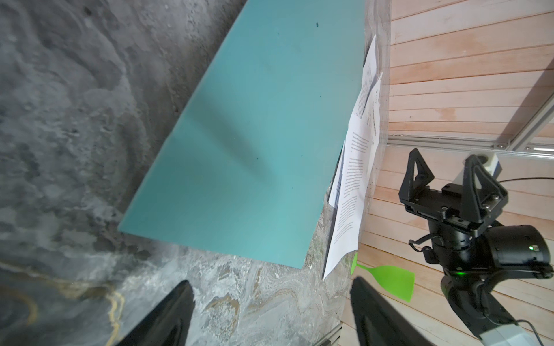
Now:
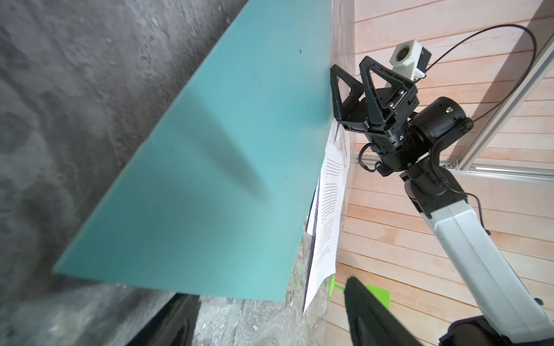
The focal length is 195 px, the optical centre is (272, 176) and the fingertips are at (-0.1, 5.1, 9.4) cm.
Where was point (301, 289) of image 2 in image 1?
[321, 256]
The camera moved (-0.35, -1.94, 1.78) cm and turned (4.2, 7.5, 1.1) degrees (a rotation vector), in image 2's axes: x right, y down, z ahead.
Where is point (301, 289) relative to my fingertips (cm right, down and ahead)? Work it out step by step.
Same point in image 1: (321, 256)
Lens distortion: small, but non-square pixels can throw off triangulation
Depth ≈ 31.0 cm
Right of the camera ≈ 4.6 cm
Down from the camera ≈ 16.7 cm
Offset = (right, down, depth) - fingertips = (4.6, 16.7, 31.0) - (-0.1, 5.1, 9.4) = (4.7, 11.6, 21.6) cm
Between the fingers? no
